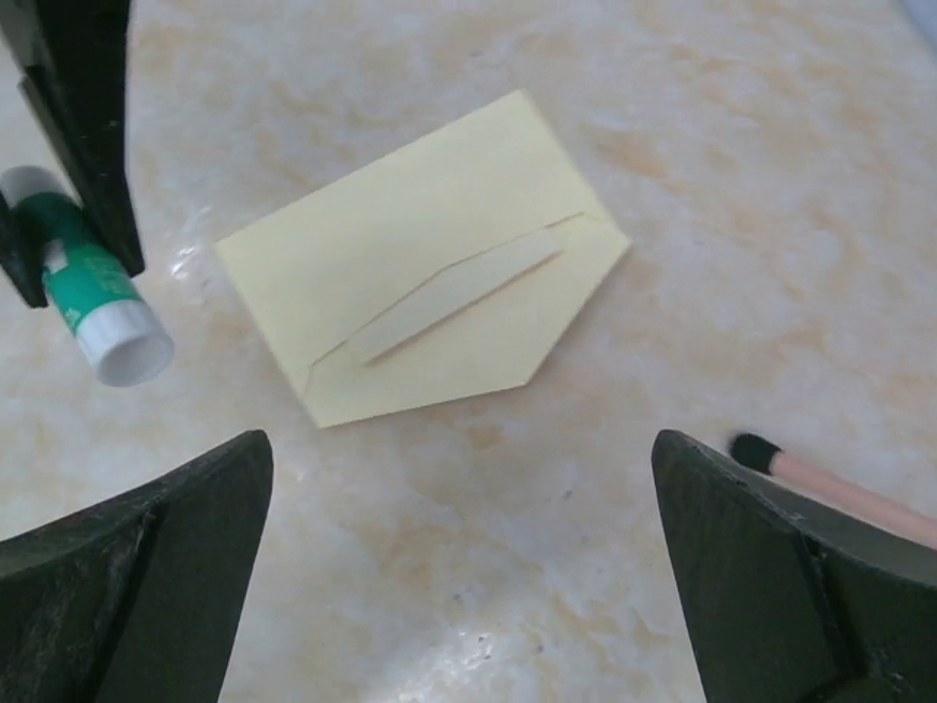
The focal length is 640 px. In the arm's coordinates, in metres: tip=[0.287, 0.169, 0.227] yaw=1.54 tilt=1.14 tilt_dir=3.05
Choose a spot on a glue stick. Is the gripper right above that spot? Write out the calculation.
Glue stick: pixel (123, 337)
Spot straight below the gripper: (418, 494)
Offset right in the image ≈ -0.084 m
Offset up in the image ≈ 0.026 m
Image right, in the arm's axes = (cos(yaw), sin(yaw)) = (cos(1.54), sin(1.54)) = (0.031, 1.000)
Image up, in the arm's axes = (-sin(yaw), cos(yaw)) = (-1.000, 0.031)
Move = offset right × image right + offset up × image up = -0.084 × (0.031, 1.000) + 0.026 × (-1.000, 0.031) = (-0.029, -0.083) m
New position = tip + move = (0.287, 0.169) + (-0.029, -0.083) = (0.258, 0.086) m
Length of the move = √((-0.029)² + (-0.083)²) = 0.088 m
Lined up (within 0.02 m)? 0.088 ≥ 0.02, so no
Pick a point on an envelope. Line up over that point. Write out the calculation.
Envelope: pixel (416, 279)
Spot straight below the gripper: (418, 494)
Offset right in the image ≈ -0.005 m
Offset up in the image ≈ 0.125 m
Image right, in the arm's axes = (cos(yaw), sin(yaw)) = (cos(1.54), sin(1.54)) = (0.031, 1.000)
Image up, in the arm's axes = (-sin(yaw), cos(yaw)) = (-1.000, 0.031)
Move = offset right × image right + offset up × image up = -0.005 × (0.031, 1.000) + 0.125 × (-1.000, 0.031) = (-0.125, -0.001) m
New position = tip + move = (0.287, 0.169) + (-0.125, -0.001) = (0.162, 0.168) m
Length of the move = √((-0.125)² + (-0.001)²) = 0.125 m
Lined up before moving (within 0.02 m)? 0.125 ≥ 0.02, so no
